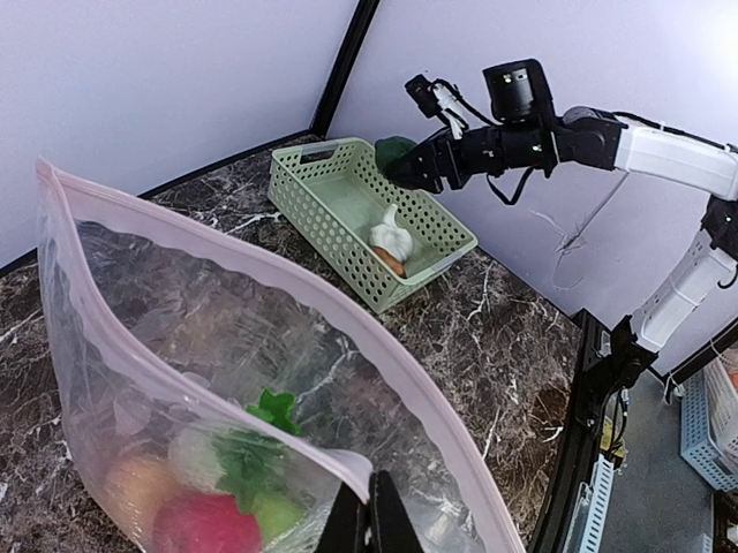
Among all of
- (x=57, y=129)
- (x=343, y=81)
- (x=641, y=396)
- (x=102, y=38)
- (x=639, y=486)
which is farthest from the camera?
(x=343, y=81)

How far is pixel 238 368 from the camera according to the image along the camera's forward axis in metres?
0.424

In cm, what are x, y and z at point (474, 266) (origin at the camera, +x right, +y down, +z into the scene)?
(21.2, -2.1, 70.4)

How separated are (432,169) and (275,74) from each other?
0.386m

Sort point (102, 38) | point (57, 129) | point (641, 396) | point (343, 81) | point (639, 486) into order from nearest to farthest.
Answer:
1. point (102, 38)
2. point (57, 129)
3. point (639, 486)
4. point (641, 396)
5. point (343, 81)

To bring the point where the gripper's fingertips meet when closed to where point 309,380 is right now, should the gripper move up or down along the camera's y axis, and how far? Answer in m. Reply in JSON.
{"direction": "down", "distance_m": 0.065}

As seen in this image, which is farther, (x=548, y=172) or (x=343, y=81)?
(x=343, y=81)

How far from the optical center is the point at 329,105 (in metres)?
0.831

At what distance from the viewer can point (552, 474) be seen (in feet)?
1.495

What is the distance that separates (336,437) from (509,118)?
402mm

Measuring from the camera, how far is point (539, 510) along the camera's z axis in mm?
411

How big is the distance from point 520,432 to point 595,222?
436 millimetres

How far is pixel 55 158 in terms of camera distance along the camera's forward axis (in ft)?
1.221

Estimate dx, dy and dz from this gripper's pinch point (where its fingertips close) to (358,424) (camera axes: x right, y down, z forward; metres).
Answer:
(-0.003, 0.113, 0.339)

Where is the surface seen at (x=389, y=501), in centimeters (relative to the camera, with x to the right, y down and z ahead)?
(0.6, 4.7, 7.4)

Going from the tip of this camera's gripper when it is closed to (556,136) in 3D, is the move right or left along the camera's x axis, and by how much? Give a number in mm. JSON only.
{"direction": "right", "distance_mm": 213}

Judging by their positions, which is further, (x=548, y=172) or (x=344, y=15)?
(x=344, y=15)

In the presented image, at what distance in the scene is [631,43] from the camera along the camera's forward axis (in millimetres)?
472

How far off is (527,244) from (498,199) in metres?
0.113

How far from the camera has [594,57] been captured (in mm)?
522

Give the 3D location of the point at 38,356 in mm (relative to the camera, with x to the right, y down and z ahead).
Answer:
(-343, 84, 321)

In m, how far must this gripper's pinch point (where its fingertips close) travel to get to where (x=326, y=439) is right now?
0.337

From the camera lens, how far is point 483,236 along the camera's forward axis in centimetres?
82.5

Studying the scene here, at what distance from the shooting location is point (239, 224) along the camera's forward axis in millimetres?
562

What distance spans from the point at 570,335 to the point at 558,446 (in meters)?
0.255

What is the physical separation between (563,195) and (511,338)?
1.001 feet

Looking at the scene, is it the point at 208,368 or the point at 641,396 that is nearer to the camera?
the point at 208,368
